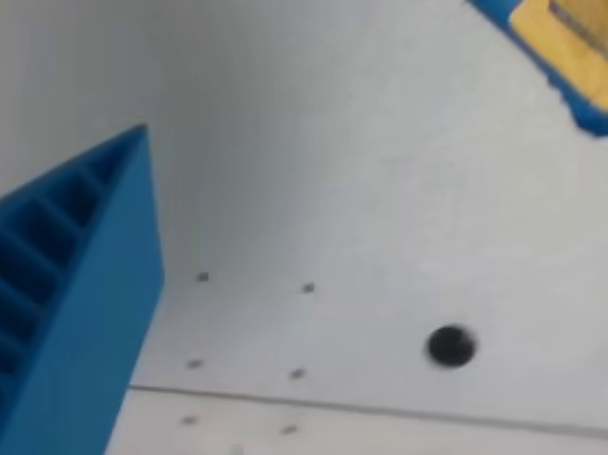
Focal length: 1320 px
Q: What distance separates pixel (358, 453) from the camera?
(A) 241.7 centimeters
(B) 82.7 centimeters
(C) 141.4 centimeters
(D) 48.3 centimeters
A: D
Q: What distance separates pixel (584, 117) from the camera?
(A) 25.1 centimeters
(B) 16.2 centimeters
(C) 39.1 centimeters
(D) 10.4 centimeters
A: C
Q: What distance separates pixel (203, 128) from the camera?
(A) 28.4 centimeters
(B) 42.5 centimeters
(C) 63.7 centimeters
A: B
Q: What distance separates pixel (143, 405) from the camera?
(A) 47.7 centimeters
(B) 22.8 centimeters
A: A
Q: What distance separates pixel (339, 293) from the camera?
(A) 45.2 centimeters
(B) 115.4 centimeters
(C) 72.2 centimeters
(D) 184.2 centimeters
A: A
